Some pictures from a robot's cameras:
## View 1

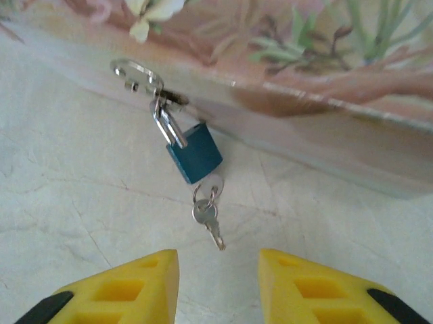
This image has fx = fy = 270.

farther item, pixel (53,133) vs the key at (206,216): Pixel (53,133).
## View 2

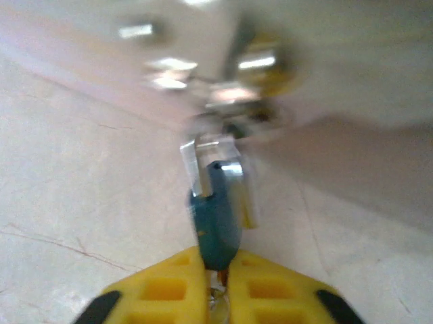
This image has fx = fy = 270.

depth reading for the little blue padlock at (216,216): 8 cm.
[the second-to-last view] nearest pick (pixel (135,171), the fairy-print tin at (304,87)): The fairy-print tin at (304,87).
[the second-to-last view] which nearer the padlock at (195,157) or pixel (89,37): Pixel (89,37).
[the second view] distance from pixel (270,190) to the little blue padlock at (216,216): 3 cm.
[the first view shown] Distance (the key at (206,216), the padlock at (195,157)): 4 cm.
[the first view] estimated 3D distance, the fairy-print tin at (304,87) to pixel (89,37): 8 cm.
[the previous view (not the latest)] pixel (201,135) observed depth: 14 cm.
